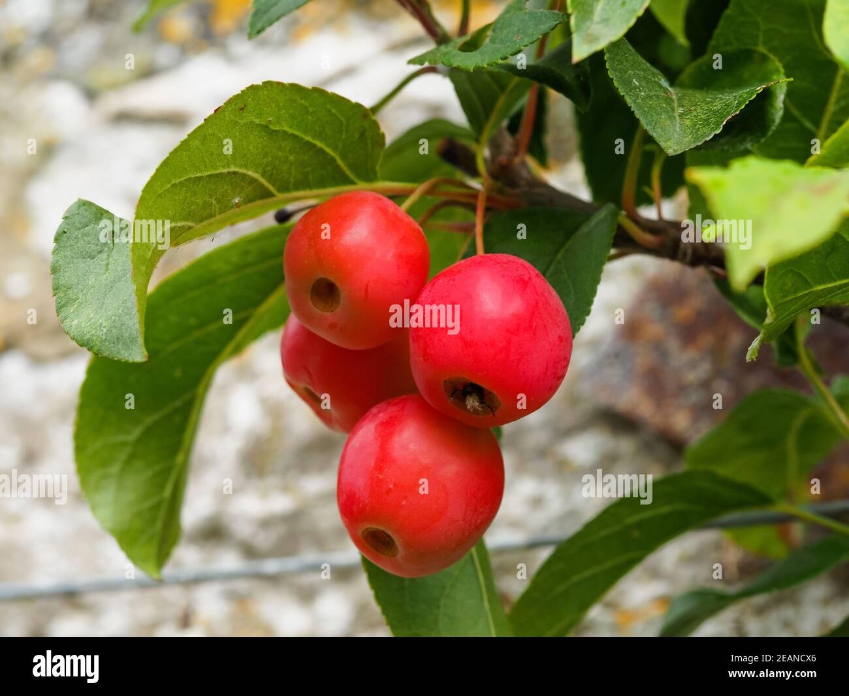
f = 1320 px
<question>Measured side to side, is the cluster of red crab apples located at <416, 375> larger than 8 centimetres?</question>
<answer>No.</answer>
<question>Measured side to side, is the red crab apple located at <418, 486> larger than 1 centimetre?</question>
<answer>Yes.</answer>
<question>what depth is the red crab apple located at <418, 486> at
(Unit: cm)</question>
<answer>19.8</answer>
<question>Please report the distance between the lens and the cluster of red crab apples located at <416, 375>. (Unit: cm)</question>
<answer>19.7</answer>
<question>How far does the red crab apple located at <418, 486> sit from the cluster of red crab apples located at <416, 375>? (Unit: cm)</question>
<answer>1.7</answer>
